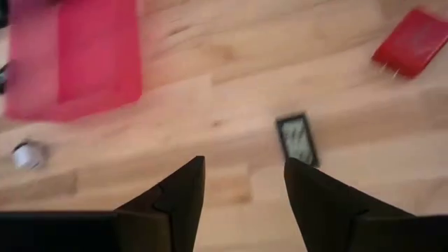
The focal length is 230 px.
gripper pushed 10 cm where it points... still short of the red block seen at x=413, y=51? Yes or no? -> Yes
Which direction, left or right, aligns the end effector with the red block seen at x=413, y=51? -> right
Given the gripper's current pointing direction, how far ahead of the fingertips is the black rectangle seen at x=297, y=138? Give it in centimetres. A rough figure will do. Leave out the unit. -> 14
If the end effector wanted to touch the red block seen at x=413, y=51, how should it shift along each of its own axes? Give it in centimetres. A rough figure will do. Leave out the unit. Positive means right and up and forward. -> 18, 5, 15
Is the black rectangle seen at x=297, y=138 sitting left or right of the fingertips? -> right
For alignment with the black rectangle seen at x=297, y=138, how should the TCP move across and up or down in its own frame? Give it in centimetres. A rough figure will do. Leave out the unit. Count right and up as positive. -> 7, -5
